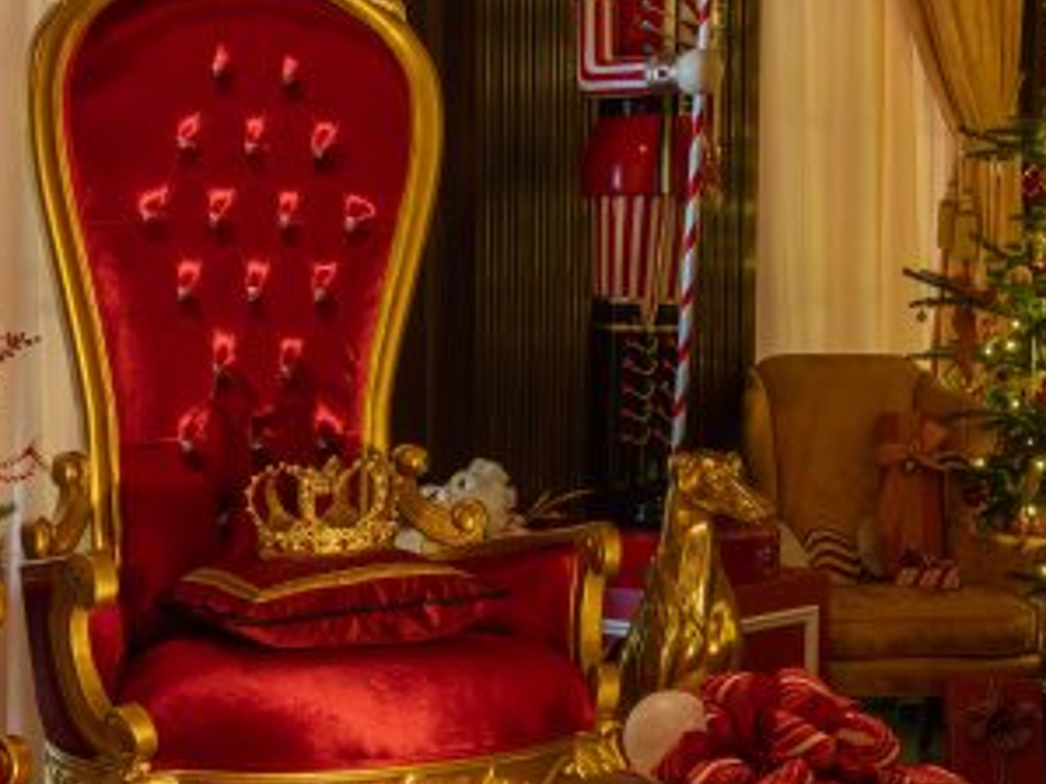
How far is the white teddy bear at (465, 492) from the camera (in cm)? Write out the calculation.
Edge pixels: (396, 541), (519, 516)
Physical span: about 23.4 cm
Span in pixels = sqrt((519 - 396)^2 + (541 - 516)^2) = 126 px
Focal length: about 2330 px
Depth = focal length * physical span / span in pixels = 2330 * 23.4 / 126 = 432.7 cm
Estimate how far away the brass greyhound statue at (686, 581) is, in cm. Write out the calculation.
Edge pixels: (691, 451), (630, 711)
Physical span: about 35.5 cm
Span in pixels = sqrt((691 - 630)^2 + (711 - 451)^2) = 267 px
Depth = focal length * physical span / span in pixels = 2330 * 35.5 / 267 = 309.8 cm
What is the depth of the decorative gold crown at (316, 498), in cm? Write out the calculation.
Edge pixels: (243, 498), (408, 480)
Physical span: about 23.5 cm
Span in pixels = sqrt((408 - 243)^2 + (498 - 480)^2) = 166 px
Depth = focal length * physical span / span in pixels = 2330 * 23.5 / 166 = 329.8 cm
